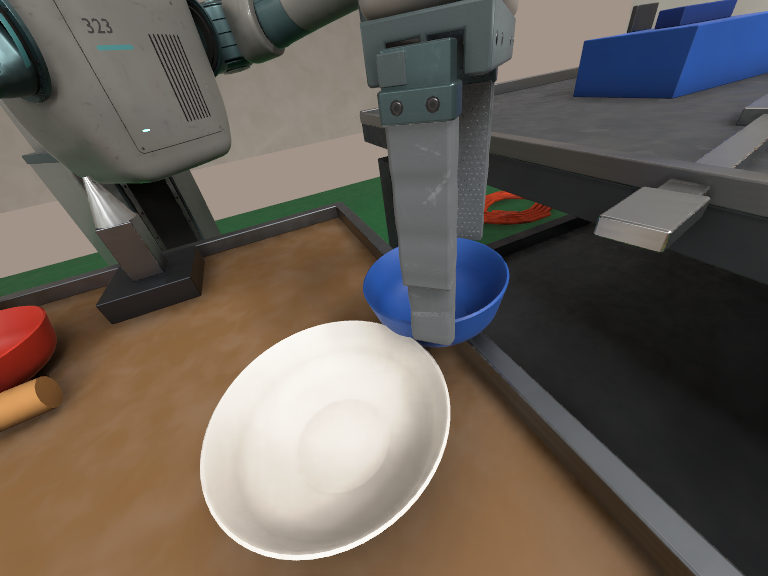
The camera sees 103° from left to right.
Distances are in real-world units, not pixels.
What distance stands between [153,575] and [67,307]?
1.326 ft

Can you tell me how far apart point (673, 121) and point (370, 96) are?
20.206 feet

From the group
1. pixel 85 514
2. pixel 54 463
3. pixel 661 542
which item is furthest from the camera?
pixel 54 463

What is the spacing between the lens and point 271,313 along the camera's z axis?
0.336m

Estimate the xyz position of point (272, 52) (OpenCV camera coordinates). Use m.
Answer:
(-0.235, -0.497, 0.642)

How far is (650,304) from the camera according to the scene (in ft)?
2.658

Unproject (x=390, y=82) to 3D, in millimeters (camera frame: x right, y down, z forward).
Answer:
(2, -70, 104)

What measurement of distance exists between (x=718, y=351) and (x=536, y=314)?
0.366 metres

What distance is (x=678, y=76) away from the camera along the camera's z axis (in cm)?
46.6

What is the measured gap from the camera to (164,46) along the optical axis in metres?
0.508

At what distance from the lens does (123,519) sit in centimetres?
18.8

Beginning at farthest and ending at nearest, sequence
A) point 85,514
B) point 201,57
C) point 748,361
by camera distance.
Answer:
point 748,361
point 201,57
point 85,514

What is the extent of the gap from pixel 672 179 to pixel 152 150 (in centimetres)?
68.1

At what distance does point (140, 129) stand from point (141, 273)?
0.285 metres

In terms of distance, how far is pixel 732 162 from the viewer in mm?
224

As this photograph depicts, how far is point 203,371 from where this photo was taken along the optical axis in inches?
10.99

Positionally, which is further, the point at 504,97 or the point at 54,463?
the point at 504,97

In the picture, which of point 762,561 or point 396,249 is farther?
point 762,561

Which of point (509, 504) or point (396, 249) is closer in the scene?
point (509, 504)

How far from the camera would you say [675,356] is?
0.676 meters

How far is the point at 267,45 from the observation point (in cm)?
62.4

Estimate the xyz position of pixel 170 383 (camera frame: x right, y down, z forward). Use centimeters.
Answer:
(-19.1, 8.6, 27.3)

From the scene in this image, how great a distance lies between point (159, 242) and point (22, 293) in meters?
0.333
